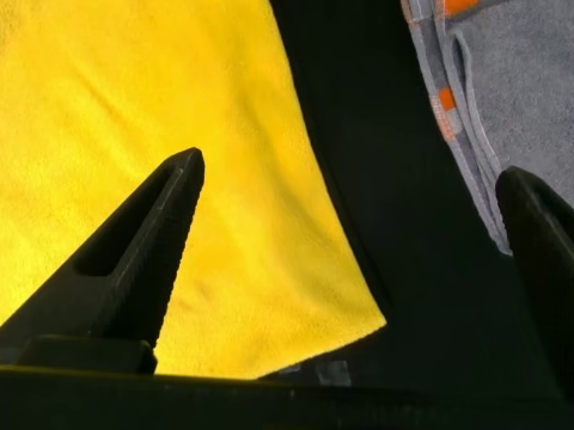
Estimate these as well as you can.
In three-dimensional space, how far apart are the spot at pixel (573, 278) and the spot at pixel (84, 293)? 10.3 centimetres
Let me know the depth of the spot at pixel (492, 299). 24.5 centimetres
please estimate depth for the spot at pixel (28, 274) 22.3 centimetres
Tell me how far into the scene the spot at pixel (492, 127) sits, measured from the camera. 23.3 centimetres
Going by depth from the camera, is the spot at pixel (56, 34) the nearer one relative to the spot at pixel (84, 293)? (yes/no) No
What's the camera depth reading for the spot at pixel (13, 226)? 22.2 centimetres
